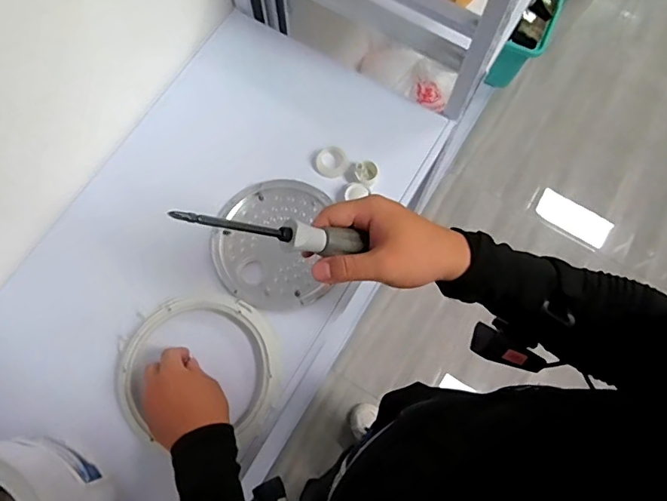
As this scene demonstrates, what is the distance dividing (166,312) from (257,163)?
0.298 m

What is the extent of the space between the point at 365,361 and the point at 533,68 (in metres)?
1.278

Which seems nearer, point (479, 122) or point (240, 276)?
point (240, 276)

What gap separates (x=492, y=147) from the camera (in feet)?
6.064

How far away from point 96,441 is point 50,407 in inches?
2.93

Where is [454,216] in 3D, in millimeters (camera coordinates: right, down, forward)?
(420, -116, 1662)

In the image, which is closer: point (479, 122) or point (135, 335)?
point (135, 335)

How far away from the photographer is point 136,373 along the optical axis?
0.593 meters

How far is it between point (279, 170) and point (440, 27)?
0.324 metres

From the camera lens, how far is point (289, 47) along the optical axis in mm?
769

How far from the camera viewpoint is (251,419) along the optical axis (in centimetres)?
58.5

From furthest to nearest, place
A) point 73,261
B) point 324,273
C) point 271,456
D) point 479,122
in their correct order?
point 479,122
point 271,456
point 73,261
point 324,273

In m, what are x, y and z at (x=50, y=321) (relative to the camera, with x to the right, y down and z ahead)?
(-0.386, 0.096, 0.655)

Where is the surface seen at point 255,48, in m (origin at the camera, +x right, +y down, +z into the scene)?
(-0.125, -0.321, 0.764)

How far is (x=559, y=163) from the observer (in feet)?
6.541

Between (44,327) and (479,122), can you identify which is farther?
(479,122)

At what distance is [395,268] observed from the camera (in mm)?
386

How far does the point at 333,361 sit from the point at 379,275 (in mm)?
1121

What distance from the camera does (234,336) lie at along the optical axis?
62.3 centimetres

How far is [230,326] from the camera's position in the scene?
2.048 ft

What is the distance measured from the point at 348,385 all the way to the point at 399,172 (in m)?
0.942

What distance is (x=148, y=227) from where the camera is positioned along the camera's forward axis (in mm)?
738

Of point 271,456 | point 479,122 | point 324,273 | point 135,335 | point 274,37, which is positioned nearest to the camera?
point 324,273
